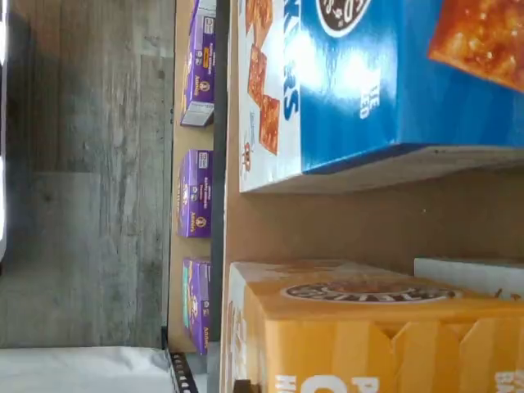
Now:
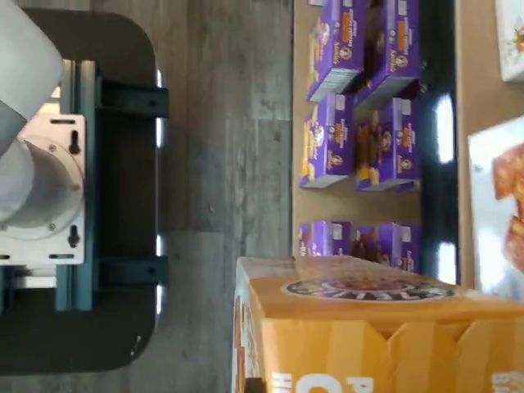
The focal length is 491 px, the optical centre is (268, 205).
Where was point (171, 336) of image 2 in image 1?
[40, 282]
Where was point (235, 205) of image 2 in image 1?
[113, 145]
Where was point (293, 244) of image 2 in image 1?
[173, 186]
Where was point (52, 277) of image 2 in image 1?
out of view
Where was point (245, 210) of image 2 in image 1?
[124, 150]
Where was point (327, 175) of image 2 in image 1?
[193, 102]
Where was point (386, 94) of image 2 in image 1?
hidden
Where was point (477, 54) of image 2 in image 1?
out of view
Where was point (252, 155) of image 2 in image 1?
[133, 92]
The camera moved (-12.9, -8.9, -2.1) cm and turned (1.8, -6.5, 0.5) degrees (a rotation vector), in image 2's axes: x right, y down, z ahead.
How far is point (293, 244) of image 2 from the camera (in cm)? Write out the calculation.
In image 1: (173, 186)
Lens distortion: small
Corrected for the turn = (173, 186) rotated by (-1.8, 6.5, -0.5) degrees = (230, 202)
Disparity in x = 230 - 293 = -63 px
Pixels from centre = 230 - 268 = -38 px
Depth = (focal length * move right - pixels from centre * move ahead) / disparity = (491 * (-12.9) - (-38) * (-2.1)) / (-63) = (-6333.9 - 79.8) / (-63) = -6413.7 / (-63) = 101.8 cm
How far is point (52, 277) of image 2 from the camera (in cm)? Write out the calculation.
In image 1: out of view, so can't triangulate
Depth ~ 67.2 cm
